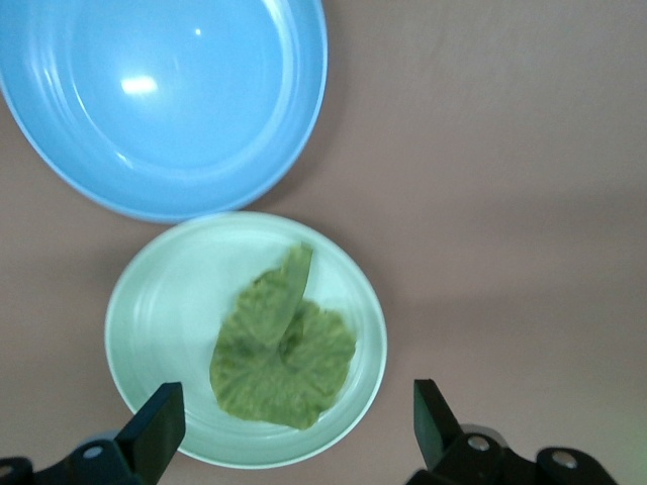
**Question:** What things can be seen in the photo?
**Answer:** Two plates, a leafy piece that looks like lettuce, and two black gripper fingers are in view.

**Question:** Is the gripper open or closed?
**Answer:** It is open.

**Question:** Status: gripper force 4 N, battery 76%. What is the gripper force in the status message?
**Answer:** The gripper force is 4 N.

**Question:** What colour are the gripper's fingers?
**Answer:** Black.

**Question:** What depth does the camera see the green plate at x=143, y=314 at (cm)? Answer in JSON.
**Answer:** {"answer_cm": 29.2}

